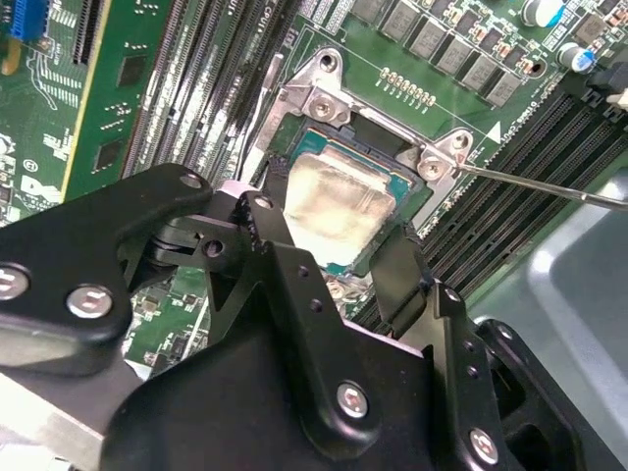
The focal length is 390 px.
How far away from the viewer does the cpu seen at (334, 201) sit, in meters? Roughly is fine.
0.15 m or so.
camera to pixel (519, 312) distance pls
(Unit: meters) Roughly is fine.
0.17 m or so.
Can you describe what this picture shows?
A black robotic gripper is positioned over a green computer motherboard, close to a processor sitting in its socket.
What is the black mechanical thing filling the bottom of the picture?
A robotic gripper
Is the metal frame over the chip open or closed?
Closed
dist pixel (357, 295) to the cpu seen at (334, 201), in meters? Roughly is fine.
That's roughly 0.06 m.
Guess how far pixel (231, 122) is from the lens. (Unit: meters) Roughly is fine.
Around 0.14 m.
